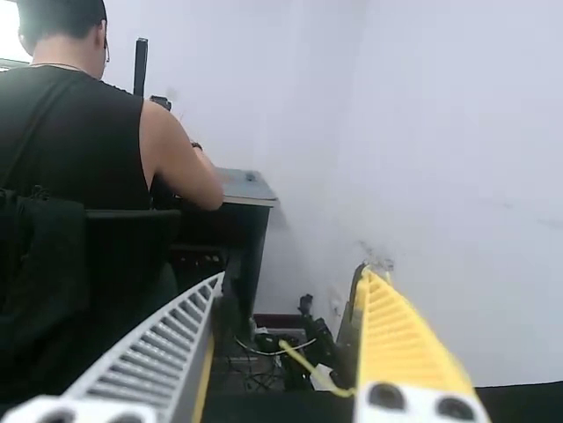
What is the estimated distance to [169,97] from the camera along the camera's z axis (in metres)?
1.780

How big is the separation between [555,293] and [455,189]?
349 millimetres

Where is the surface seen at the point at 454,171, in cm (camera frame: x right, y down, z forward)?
(47.1, -9.0, 103.0)

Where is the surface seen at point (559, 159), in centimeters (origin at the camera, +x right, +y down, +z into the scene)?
(54.2, -8.7, 75.2)

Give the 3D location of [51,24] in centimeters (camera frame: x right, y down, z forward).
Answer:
(-40.3, -33.4, 73.5)

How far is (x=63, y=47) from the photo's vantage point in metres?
0.753

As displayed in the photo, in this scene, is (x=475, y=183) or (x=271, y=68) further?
(x=271, y=68)

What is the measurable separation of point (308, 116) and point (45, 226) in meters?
1.347

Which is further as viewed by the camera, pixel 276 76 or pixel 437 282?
pixel 276 76

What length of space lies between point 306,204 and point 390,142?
0.609 metres

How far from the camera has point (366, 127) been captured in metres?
1.506

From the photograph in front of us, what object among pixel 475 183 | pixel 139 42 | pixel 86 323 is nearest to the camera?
pixel 86 323

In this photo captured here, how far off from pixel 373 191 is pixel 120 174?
0.950 meters

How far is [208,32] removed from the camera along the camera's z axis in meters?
1.693

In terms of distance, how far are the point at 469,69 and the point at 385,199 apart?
478mm

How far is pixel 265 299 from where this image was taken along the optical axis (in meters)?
2.009

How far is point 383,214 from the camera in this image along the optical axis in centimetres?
134.8

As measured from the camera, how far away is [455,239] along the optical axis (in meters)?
1.008

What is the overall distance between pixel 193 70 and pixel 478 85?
117.9 cm

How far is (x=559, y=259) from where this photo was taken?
742 mm

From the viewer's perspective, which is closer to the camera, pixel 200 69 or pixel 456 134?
pixel 456 134

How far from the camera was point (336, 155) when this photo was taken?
1.775 meters

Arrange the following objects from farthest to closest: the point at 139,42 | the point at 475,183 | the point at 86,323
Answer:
the point at 139,42, the point at 475,183, the point at 86,323
